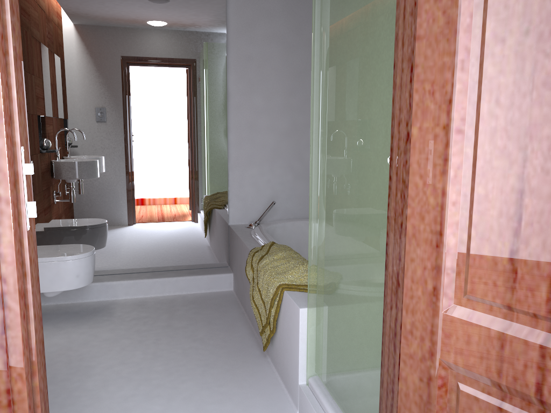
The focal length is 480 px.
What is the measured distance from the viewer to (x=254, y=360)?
2426 mm

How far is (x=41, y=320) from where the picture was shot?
854mm

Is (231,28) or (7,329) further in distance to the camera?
(231,28)

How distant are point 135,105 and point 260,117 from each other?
891 mm

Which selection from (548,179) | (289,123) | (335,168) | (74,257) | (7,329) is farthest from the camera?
(289,123)

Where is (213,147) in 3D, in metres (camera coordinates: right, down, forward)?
(-0.45, -0.43, 3.46)

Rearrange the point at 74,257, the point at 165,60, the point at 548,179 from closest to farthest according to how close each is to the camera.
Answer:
the point at 548,179 < the point at 74,257 < the point at 165,60

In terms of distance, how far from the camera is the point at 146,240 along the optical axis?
11.3 ft

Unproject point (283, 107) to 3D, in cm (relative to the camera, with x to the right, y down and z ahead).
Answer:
(6, -74, 356)

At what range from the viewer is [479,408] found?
0.83m

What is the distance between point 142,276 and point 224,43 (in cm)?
174

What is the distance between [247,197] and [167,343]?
1.34 m

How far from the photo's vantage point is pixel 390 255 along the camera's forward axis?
39.9 inches

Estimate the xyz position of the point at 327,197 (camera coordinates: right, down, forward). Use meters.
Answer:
(0.19, -0.03, 1.73)

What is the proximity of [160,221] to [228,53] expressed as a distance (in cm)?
130

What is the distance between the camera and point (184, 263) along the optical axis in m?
3.53

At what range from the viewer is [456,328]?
848mm

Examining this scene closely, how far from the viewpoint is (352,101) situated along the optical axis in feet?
4.89

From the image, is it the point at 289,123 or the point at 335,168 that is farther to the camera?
the point at 289,123

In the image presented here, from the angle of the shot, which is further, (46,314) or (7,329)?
(46,314)

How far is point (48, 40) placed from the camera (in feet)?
10.1

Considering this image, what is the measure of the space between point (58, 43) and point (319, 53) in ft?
7.01

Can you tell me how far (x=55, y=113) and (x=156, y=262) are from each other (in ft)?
4.00
